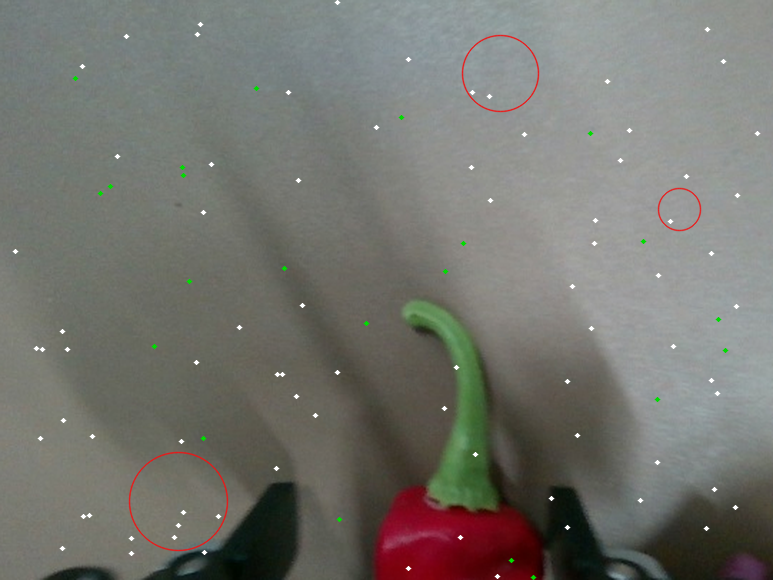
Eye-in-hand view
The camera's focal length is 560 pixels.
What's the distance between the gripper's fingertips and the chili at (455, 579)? About 4.3 centimetres
